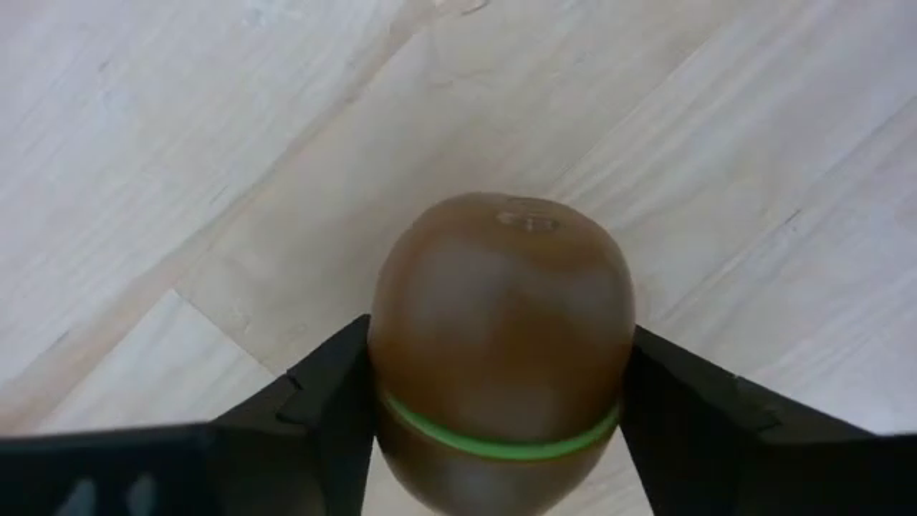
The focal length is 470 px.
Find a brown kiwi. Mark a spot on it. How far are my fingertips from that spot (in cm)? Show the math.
Where the fingertips would meet: at (505, 343), depth ≈ 11.0 cm
Brown kiwi: at (500, 364), depth ≈ 7.5 cm
Forward = object depth - fingertip depth = 7.5 - 11.0 = -3.5 cm
Right of the fingertips ≈ -0.4 cm
Down from the fingertips ≈ -0.2 cm
Total distance = sqrt(forward^2 + right^2 + down^2) = sqrt((-3.5)^2 + (-0.4)^2 + (-0.2)^2) = 3.5 cm
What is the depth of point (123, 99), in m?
0.103
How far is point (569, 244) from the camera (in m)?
0.082
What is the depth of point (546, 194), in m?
0.113
